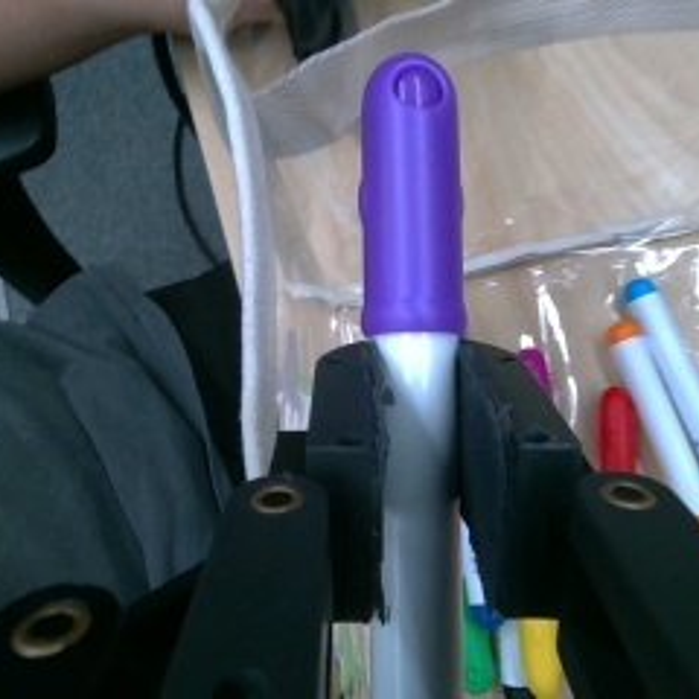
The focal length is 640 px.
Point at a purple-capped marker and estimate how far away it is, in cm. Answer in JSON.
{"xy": [415, 187], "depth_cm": 11.4}
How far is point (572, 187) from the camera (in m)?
0.32
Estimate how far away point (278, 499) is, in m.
0.07
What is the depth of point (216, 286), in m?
0.44
